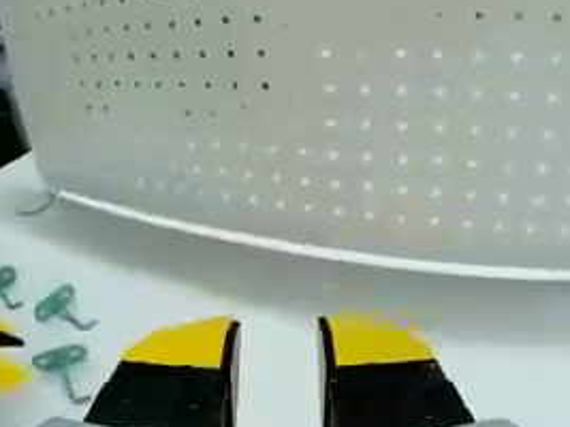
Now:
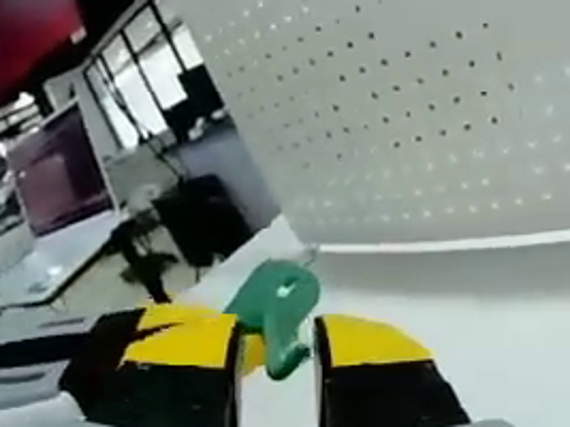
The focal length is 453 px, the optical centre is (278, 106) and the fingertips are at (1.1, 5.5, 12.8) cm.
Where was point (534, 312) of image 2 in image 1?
[262, 320]
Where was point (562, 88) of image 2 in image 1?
[352, 106]
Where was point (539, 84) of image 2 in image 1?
[328, 94]
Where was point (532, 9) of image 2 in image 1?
[339, 18]
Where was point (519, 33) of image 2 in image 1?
[324, 35]
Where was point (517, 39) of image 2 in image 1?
[319, 41]
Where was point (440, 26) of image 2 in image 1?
[241, 5]
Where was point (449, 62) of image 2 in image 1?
[237, 44]
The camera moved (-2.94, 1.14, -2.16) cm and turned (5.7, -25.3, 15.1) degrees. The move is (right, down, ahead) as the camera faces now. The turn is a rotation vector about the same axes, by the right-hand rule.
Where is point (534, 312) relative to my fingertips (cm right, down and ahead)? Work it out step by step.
Match in image 1: (262, 320)
Lens distortion: too large to triangulate
Depth by eye ≈ 27.6 cm
Right of the camera ≈ 19.4 cm
Down from the camera ≈ 15.6 cm
Offset = (right, down, depth) − fingertips = (19.4, 15.6, 27.6) − (1.1, 5.5, 12.8) = (18.3, 10.1, 14.8) cm
Between the fingers? no
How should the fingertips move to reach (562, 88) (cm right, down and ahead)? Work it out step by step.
Match in image 1: (352, 106)
Lens distortion: too large to triangulate
Depth by eye ≈ 28.9 cm
Right of the camera ≈ 21.2 cm
Down from the camera ≈ -1.4 cm
Offset = (right, down, depth) − fingertips = (21.2, -1.4, 28.9) − (1.1, 5.5, 12.8) = (20.1, -6.9, 16.1) cm
Between the fingers? no
